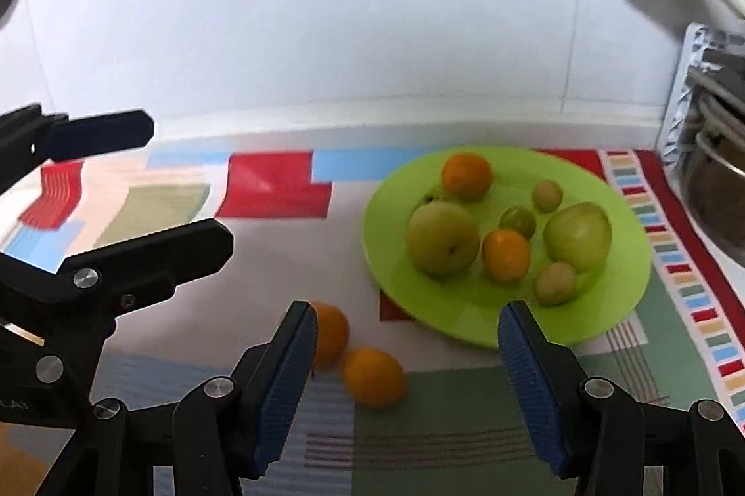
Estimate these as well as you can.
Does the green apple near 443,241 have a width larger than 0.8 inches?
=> yep
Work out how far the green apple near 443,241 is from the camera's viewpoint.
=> 9.9 inches
